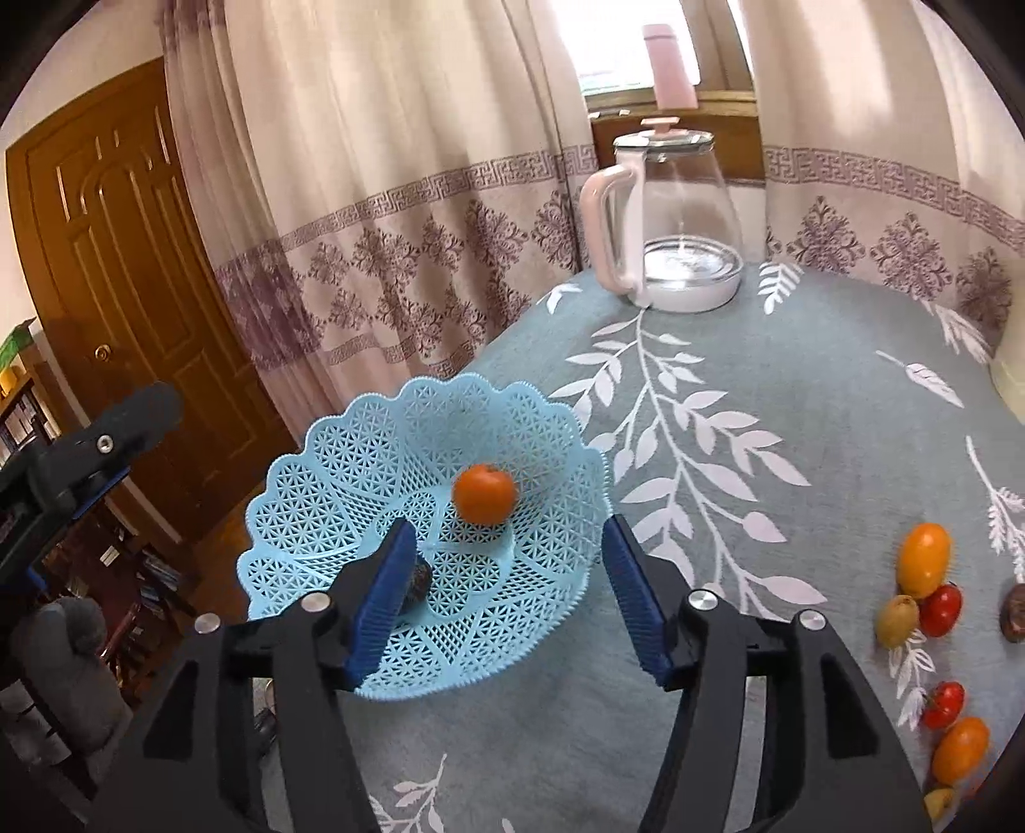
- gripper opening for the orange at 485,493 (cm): 3.9
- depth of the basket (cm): 27.7
